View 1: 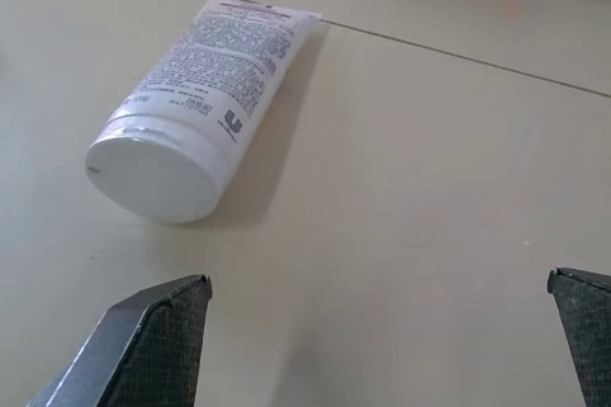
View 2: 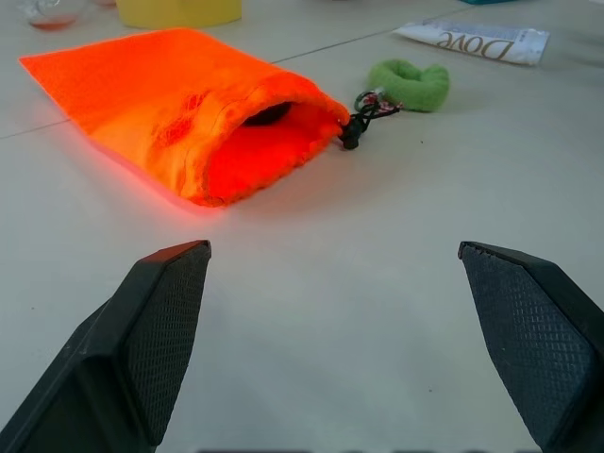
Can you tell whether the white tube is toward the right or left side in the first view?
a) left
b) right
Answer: a)
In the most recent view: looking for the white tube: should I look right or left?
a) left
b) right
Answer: b)
